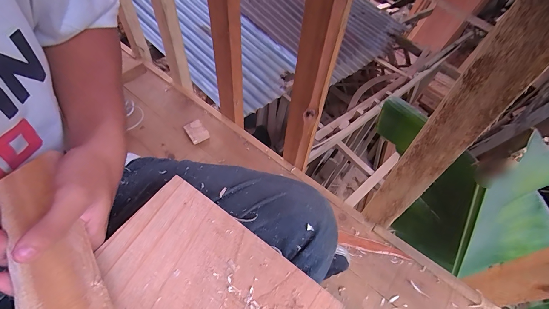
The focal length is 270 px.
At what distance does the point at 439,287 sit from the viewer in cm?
45.5

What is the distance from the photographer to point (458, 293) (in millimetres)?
448

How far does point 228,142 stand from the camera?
639mm

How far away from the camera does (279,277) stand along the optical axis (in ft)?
0.805

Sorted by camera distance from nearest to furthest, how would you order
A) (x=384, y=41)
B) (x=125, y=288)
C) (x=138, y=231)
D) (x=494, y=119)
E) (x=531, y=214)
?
1. (x=125, y=288)
2. (x=138, y=231)
3. (x=494, y=119)
4. (x=531, y=214)
5. (x=384, y=41)

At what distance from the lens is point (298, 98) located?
467mm

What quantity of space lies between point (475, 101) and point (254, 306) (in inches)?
11.76

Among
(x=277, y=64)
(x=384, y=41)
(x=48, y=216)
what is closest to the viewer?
(x=48, y=216)

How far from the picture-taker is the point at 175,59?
68.6cm

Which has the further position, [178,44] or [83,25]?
[178,44]

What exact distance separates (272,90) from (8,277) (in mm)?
1645

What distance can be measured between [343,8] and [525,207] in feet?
2.773

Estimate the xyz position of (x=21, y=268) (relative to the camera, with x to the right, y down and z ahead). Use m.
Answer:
(-0.189, 0.085, 0.204)

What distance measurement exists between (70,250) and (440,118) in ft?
1.257

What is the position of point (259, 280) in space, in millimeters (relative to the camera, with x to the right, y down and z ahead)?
(-13, 113, 244)

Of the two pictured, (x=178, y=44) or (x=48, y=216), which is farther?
(x=178, y=44)

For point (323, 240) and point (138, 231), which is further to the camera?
point (323, 240)

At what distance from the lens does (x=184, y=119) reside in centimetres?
67.8

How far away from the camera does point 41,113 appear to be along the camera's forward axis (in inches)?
9.92

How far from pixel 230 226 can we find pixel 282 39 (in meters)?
2.088

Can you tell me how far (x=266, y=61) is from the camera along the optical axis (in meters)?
1.919

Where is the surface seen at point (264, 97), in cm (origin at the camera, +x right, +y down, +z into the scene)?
(-6.4, -35.1, 168.6)

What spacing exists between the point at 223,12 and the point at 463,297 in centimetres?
61.9
